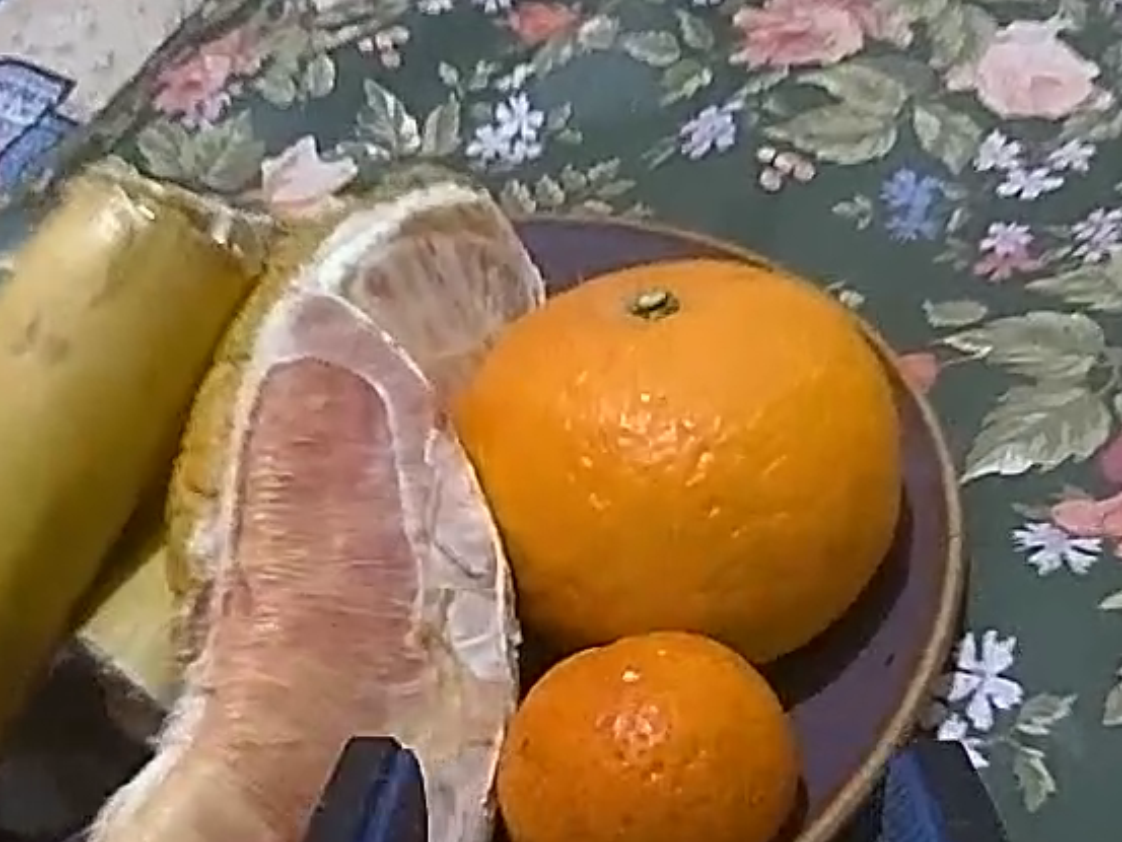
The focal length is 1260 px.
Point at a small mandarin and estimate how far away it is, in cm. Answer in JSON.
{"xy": [654, 774], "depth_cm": 14.4}
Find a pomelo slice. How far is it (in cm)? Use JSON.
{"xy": [335, 591], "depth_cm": 15.3}
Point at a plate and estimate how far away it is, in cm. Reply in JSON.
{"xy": [934, 548], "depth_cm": 18.6}
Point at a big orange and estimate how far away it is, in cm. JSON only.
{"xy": [682, 459], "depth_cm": 16.3}
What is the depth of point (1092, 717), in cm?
17.3
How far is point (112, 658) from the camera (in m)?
0.17
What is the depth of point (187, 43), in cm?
53.1
